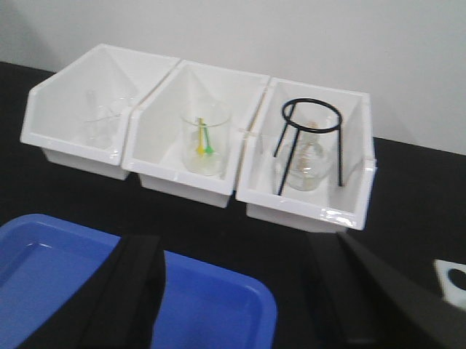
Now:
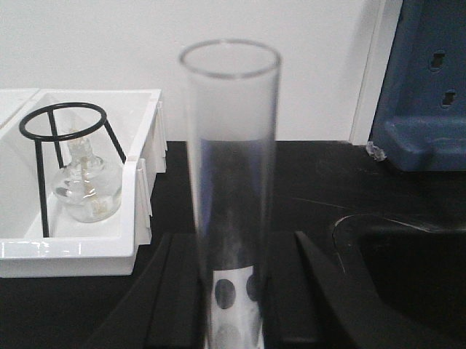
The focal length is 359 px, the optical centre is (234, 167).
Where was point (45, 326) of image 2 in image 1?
[282, 258]
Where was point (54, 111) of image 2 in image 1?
[297, 104]
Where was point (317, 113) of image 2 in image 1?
out of view
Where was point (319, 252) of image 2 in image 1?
on the gripper
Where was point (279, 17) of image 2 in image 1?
out of view
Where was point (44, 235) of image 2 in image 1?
[279, 194]
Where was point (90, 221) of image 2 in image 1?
[300, 190]
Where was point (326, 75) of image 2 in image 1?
out of view
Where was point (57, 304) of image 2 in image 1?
[287, 245]
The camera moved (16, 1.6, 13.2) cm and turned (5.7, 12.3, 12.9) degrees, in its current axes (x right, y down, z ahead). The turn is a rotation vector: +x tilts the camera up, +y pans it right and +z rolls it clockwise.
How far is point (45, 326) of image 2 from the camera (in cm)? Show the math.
Same point in image 1: (282, 258)
Lens distortion: small
Corrected for the turn = (282, 258) rotated by (-5.7, -12.3, -12.9) degrees = (229, 291)
Disparity in x = 229 - 45 = 184 px
Pixels from centre = 229 - 234 = -5 px
Depth = (focal length × move right - pixels from centre × move ahead) / disparity = (359 × 16 - (-5) × 13.2) / 184 = (5744 - (-66)) / 184 = 5810 / 184 = 31.6 cm
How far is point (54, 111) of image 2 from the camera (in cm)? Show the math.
Same point in image 1: (297, 104)
Lens distortion: small
Corrected for the turn = (297, 104) rotated by (-5.7, -12.3, -12.9) degrees = (208, 137)
Disparity in x = 208 - 54 = 154 px
Pixels from centre = 208 - 234 = -26 px
Depth = (focal length × move right - pixels from centre × move ahead) / disparity = (359 × 16 - (-26) × 13.2) / 154 = (5744 - (-343.2)) / 154 = 6087.2 / 154 = 39.5 cm
